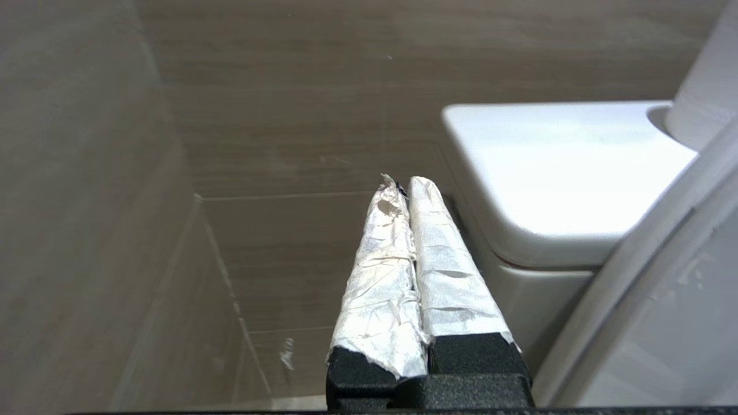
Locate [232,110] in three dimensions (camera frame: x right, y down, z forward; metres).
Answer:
(-0.152, -0.114, 0.415)

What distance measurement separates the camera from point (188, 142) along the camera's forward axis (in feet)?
1.421

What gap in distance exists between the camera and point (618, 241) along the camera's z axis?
191mm

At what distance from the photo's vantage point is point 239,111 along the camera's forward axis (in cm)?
41.6

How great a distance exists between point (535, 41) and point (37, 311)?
0.481 meters

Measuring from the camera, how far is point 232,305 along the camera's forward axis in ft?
2.025

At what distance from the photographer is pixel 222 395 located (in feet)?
1.792

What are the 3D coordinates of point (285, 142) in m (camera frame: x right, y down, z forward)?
(-0.098, -0.084, 0.445)

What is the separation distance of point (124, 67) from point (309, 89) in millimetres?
174

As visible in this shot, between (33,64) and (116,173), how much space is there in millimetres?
100

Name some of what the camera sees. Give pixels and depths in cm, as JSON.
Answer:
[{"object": "tank", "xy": [553, 172], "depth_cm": 24.2}]

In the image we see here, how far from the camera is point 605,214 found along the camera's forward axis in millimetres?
204

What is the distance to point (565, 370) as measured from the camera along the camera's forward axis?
22.1 cm

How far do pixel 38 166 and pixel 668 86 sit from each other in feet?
2.007

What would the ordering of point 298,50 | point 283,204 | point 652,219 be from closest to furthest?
point 652,219 → point 298,50 → point 283,204

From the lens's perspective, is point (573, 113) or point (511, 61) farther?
point (511, 61)

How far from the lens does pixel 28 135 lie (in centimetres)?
22.1

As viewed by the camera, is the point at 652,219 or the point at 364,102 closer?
the point at 652,219
